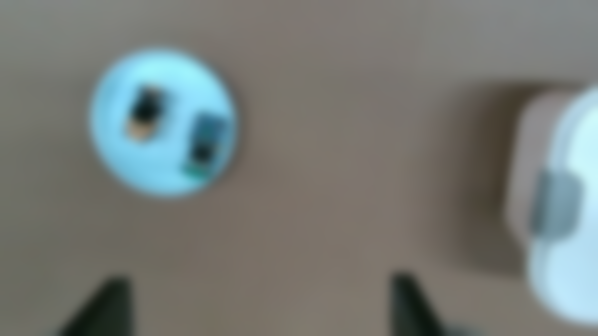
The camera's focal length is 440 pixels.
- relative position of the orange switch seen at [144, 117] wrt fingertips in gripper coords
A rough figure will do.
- left by 7 inches, up by 1 inch, forward by 15 inches
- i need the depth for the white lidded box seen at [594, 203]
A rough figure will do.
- 15 inches
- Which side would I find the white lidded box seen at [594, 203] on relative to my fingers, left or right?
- right
